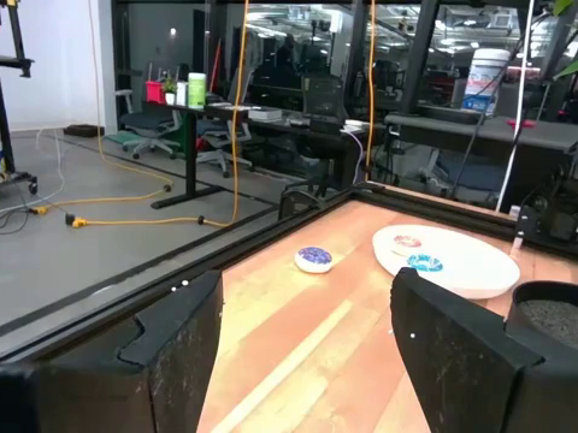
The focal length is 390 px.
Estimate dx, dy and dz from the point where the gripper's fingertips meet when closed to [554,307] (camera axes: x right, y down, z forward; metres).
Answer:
(0.213, 0.055, 0.217)

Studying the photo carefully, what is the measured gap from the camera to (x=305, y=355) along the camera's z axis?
36.4cm

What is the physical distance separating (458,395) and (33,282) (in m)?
2.224

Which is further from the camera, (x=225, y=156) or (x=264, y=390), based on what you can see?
(x=225, y=156)

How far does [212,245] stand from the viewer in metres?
2.521

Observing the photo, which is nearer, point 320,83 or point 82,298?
point 82,298

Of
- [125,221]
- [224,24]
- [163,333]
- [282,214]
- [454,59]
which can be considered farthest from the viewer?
[224,24]

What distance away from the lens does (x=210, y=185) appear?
360.6cm

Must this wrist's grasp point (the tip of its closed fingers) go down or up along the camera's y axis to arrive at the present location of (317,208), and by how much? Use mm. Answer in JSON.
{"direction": "up", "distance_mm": 34}

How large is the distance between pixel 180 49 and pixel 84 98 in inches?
54.10

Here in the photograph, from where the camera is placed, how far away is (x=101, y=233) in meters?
2.447

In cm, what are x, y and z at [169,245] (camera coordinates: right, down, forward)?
(-75.3, 18.6, 241.3)

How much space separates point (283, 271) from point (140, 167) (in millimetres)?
3771

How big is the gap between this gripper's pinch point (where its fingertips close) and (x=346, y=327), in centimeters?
32.2

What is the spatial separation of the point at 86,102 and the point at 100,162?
1174 millimetres

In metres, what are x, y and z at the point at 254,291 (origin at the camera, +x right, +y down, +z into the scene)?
(-0.041, 0.089, 0.457)

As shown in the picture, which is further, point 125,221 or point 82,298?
point 125,221

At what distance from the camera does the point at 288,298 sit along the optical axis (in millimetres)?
452

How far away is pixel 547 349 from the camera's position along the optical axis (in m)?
0.066

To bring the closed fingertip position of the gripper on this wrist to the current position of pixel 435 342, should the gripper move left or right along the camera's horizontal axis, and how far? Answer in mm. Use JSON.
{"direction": "right", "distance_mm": 25}

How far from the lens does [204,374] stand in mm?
86

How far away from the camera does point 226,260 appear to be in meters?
0.504

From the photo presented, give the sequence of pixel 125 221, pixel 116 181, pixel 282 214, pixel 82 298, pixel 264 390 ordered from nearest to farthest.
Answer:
pixel 264 390
pixel 282 214
pixel 82 298
pixel 125 221
pixel 116 181

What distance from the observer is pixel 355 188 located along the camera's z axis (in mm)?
877

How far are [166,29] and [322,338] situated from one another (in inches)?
179.65

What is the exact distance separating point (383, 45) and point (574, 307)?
3033mm

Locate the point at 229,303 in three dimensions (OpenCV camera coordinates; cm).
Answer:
(-6.6, 9.7, 42.8)
